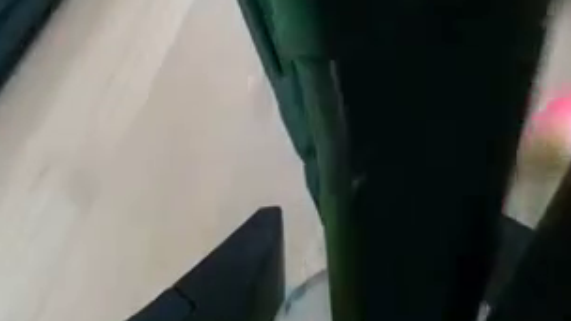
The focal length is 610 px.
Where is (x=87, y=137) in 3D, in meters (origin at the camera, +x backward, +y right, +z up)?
(-0.280, -0.090, 0.011)

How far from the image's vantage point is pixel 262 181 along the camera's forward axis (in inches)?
10.95

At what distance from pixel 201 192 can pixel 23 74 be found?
10.6 centimetres

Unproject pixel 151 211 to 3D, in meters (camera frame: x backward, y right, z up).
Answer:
(-0.266, -0.057, -0.021)

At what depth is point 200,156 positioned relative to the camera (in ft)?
0.922

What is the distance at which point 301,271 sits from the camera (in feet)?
0.846

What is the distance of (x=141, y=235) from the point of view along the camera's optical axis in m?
0.261

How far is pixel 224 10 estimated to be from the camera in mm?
325

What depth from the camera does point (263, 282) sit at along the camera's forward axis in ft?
0.265

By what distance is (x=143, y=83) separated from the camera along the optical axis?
29.8 cm

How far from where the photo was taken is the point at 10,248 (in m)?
0.253

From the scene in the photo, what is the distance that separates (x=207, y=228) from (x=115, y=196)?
0.140ft

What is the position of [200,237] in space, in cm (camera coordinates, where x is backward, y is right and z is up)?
(-26.3, -3.6, -3.2)

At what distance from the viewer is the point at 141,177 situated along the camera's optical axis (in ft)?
0.898
